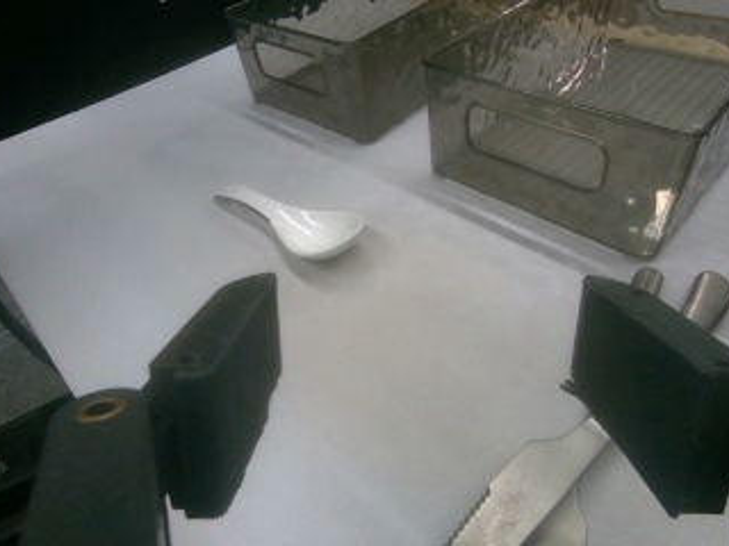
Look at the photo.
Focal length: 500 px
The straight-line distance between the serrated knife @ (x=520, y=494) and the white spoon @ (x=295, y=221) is 0.20 meters.
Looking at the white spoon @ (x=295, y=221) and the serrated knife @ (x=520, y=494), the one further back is the white spoon.
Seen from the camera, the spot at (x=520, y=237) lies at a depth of 0.28 meters.
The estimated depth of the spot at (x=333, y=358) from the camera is 0.24 meters.
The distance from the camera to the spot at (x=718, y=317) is 0.22 meters.
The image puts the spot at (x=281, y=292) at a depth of 0.28 meters.
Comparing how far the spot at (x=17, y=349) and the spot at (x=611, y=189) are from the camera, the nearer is the spot at (x=611, y=189).
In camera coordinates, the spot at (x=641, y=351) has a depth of 0.08 meters.
